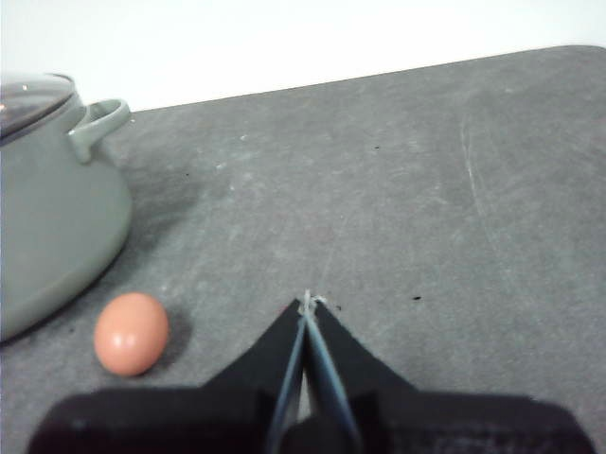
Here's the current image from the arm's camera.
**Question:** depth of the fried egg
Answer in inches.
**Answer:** Not in frame

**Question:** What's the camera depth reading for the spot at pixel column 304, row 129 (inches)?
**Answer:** Approximately 22.5 in

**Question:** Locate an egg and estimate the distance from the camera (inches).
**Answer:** column 131, row 333, 10.0 in

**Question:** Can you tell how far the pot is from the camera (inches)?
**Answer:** Approximately 11.7 in

